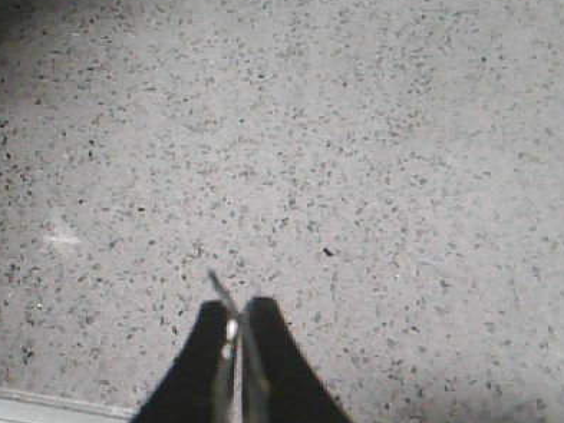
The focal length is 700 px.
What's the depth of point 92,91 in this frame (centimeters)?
28.9 centimeters.

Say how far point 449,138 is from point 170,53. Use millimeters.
122 millimeters.

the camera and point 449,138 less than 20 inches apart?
Yep.

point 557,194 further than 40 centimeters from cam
Nope.

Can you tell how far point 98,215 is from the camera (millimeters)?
268 millimeters.

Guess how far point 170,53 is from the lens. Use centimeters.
29.7 centimeters.

